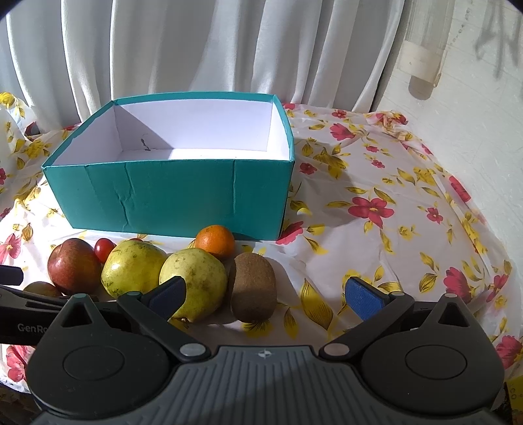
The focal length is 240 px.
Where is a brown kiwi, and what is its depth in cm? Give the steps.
Location: (253, 288)
Endpoints: (233, 286), (276, 290)
Size in pixels = √((276 − 233)² + (290 − 286)²) = 43 px
Real size ≈ 3.9 cm
Distance = focal length × real size ÷ size in pixels = 240 × 3.9 ÷ 43 = 21.8 cm
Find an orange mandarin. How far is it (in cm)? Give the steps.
Location: (215, 241)
Endpoints: (199, 232), (234, 249)
Size in pixels = √((234 − 199)² + (249 − 232)²) = 39 px
Real size ≈ 3.9 cm
Distance = focal length × real size ÷ size in pixels = 240 × 3.9 ÷ 39 = 24.0 cm
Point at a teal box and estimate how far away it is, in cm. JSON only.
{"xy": [170, 193], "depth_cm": 22.2}
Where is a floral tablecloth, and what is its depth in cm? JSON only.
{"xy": [392, 229], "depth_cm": 32.2}
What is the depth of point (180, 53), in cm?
43.3
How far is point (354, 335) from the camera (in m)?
0.061
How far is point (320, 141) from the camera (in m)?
0.473
